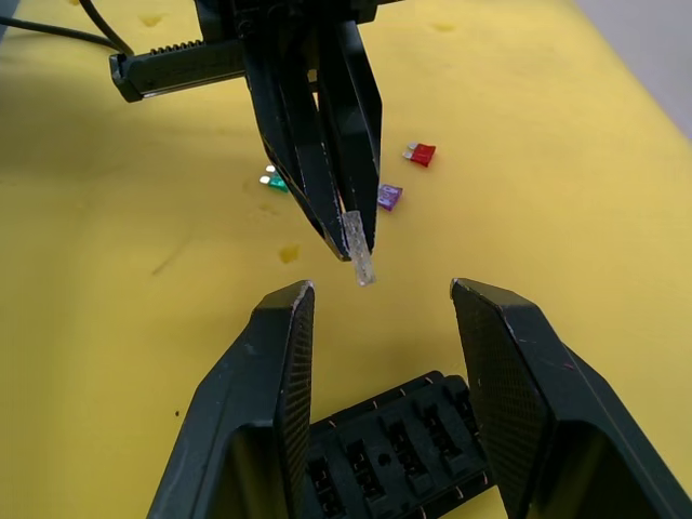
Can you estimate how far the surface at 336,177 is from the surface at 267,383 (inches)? 2.7 in
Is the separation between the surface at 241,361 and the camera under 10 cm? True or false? true
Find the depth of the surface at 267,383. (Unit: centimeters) 6.3 cm
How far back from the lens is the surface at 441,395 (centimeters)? 17.0 cm
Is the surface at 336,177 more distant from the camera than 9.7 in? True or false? false
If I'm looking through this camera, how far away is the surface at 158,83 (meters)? 0.143 m
